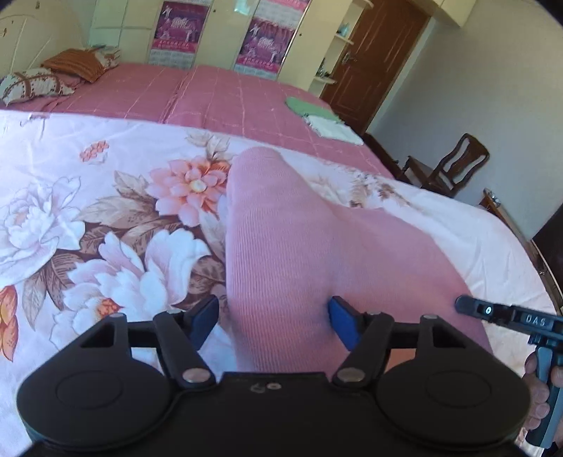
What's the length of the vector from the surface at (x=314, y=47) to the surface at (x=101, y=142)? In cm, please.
approx. 232.1 cm
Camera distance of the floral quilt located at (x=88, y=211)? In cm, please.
approx. 17.0 cm
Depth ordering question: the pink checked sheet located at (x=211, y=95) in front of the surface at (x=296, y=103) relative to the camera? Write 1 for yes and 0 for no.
1
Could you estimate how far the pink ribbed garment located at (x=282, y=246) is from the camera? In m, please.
approx. 0.151 m
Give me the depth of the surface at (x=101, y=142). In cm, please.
approx. 22.5 cm
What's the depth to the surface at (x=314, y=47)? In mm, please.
approx. 1844 mm
